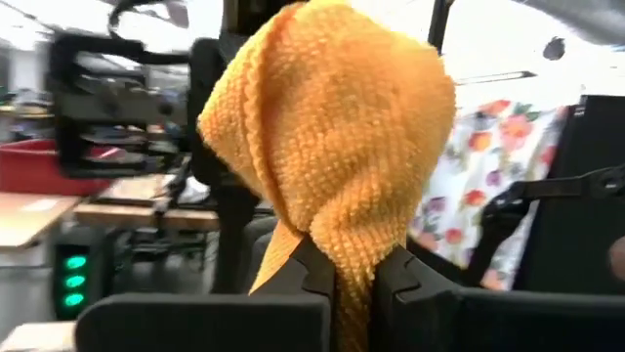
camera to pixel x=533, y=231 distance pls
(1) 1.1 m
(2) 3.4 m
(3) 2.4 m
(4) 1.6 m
4
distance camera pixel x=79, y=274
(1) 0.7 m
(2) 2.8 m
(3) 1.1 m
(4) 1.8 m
4
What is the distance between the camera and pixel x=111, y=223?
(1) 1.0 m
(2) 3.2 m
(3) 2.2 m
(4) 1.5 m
4
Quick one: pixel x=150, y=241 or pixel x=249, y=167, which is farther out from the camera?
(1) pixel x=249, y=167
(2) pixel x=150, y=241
2
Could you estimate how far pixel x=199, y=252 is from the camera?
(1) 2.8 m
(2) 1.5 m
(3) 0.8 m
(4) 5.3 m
1
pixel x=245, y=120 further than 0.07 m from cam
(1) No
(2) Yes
2
